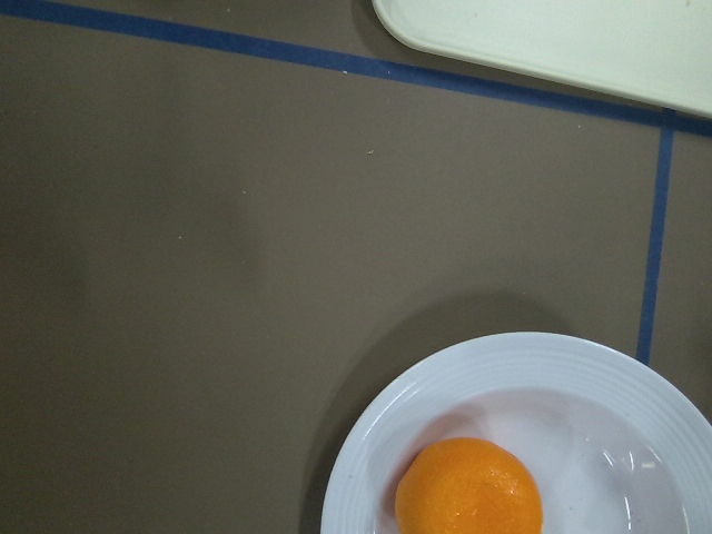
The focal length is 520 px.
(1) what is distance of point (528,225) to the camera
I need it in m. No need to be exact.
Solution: 0.31
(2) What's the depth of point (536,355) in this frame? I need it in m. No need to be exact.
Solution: 0.28
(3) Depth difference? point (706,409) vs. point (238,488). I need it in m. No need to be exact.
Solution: 0.06
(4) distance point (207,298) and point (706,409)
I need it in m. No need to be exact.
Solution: 0.33
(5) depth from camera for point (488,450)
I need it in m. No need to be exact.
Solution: 0.28
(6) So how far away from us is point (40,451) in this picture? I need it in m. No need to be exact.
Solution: 0.26
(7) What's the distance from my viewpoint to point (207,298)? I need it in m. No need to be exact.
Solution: 0.27
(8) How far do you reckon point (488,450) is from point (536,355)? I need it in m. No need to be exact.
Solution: 0.06
